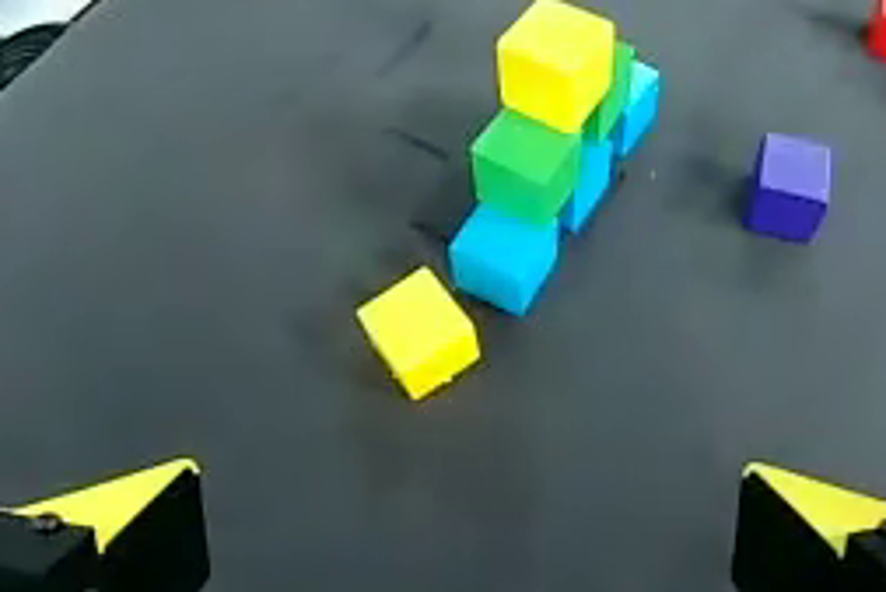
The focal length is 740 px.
If the robot clears objects from left to right in the image, which does it pick first, the green cube located at (523, 162) or the purple cube located at (789, 197)?
Answer:
the green cube
Which way would a fan aimed from the green cube located at (523, 162) at the purple cube located at (789, 197) push the air, left or right as seen by the camera?
Answer:
right
